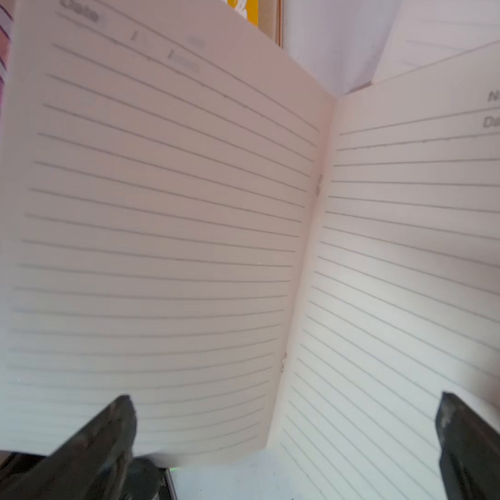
The axial distance from the jaws to the notebook at column 276, row 257 is 3.4 inches.
Seen from the wrist camera, the notebook at column 276, row 257 is offset from the fingertips by 0.4 inches left.
